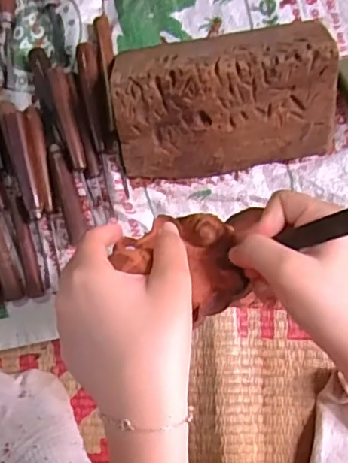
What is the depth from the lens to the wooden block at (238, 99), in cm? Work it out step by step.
Edges: (113, 122), (336, 85)
True span parallel to the image plane ≈ 21.7 cm
Span in the image = √((336 − 113)² + (122 − 85)²) = 226 px
Focal length ≈ 550 px
Distance from the camera = focal length × true span / span in the image = 550 × 21.7 / 226 = 52.8 cm
